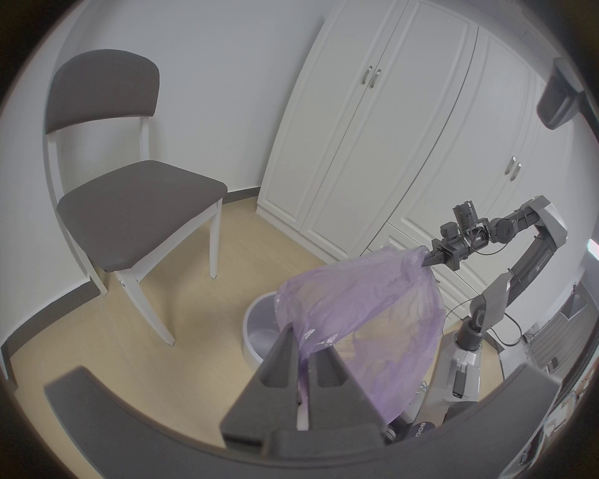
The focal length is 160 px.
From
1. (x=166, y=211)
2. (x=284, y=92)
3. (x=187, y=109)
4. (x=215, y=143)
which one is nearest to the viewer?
(x=166, y=211)

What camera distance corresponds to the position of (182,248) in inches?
28.22

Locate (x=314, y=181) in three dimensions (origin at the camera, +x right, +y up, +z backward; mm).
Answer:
(90, 337, -880)

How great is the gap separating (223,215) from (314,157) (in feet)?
2.299

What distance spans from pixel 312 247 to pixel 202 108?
102.3 cm

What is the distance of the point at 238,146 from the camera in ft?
3.060

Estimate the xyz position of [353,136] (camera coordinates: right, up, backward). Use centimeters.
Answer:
(26.8, 51.2, -68.7)

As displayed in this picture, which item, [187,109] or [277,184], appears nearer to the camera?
[187,109]

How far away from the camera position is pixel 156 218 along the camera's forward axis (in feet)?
0.807

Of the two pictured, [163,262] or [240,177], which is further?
[240,177]

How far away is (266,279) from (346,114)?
0.919 metres

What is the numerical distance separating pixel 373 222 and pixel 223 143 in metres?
0.975

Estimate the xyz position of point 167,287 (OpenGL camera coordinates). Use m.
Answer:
(-0.541, -0.194, -0.540)

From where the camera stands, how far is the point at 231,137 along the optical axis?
85.1cm

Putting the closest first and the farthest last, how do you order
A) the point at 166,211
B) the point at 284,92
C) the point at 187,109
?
the point at 166,211
the point at 187,109
the point at 284,92

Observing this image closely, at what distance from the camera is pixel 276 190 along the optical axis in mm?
1029

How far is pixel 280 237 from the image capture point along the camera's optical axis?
1.091 meters

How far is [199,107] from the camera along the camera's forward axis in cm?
57.1

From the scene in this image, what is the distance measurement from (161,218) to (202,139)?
2.379 feet

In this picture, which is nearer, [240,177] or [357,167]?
[357,167]

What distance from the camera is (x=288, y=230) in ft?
3.652

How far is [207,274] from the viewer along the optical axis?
67.4 centimetres

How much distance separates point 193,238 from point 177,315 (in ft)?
1.451
